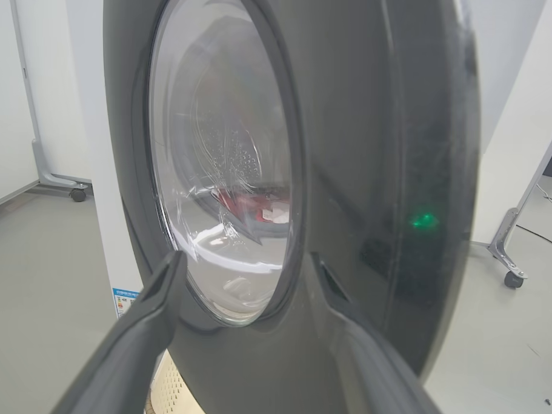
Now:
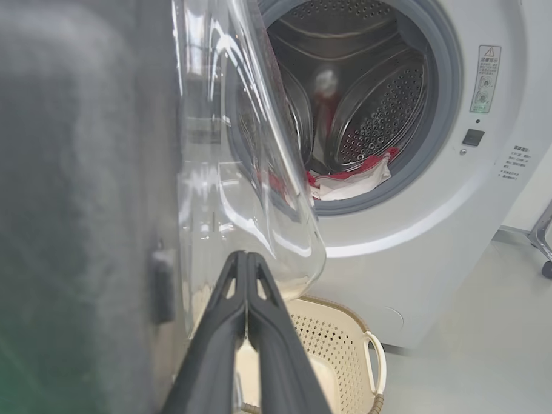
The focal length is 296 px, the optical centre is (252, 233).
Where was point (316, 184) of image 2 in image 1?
[268, 207]
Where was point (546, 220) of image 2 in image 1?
[503, 233]
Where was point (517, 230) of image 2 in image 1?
[478, 243]
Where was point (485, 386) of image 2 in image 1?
[454, 401]
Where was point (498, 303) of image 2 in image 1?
[464, 316]
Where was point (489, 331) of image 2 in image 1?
[456, 345]
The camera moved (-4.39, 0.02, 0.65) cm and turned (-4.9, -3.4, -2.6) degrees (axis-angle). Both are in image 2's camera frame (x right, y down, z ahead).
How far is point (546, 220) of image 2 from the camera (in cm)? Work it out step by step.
Same point in image 1: (503, 233)
Lens distortion: too large to triangulate
Estimated depth: about 100.0 cm
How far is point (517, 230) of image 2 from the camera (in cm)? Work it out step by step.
Same point in image 1: (478, 243)
Lens distortion: too large to triangulate
Estimated depth: about 102.4 cm
